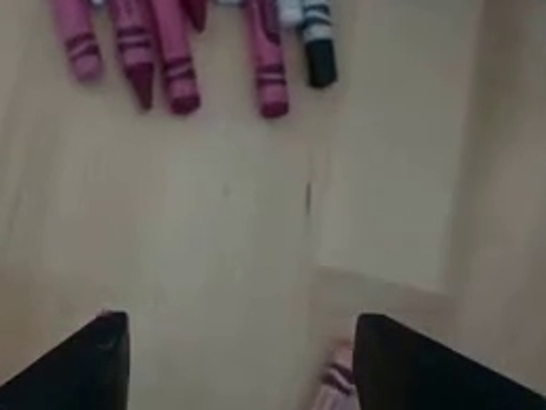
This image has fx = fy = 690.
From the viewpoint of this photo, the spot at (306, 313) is 19 cm away.
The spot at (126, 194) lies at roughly 18 cm from the camera.
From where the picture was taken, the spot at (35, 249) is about 17 cm away.
